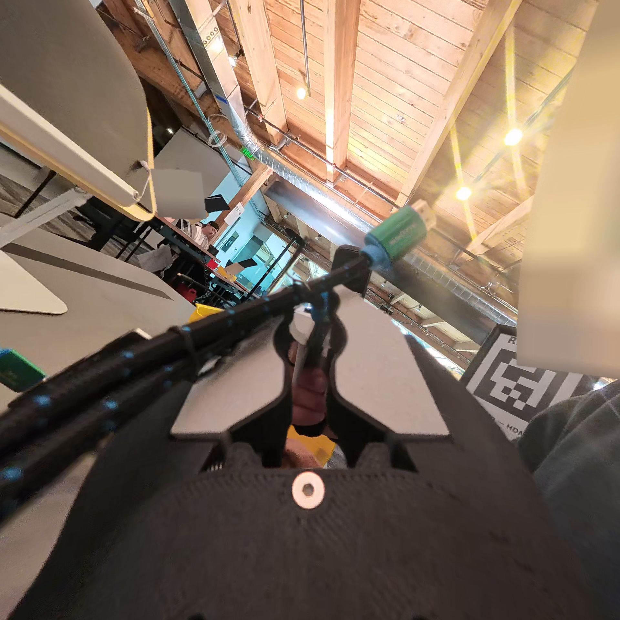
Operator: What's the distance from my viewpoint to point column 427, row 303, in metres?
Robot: ~4.366 m.
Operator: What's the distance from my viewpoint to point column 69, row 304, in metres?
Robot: ~0.365 m.
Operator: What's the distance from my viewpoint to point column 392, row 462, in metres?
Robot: ~0.063 m.
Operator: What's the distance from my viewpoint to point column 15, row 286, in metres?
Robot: ~0.313 m.
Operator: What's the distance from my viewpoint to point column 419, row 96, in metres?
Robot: ~2.681 m.
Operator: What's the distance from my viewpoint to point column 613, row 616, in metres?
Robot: ~0.145 m.
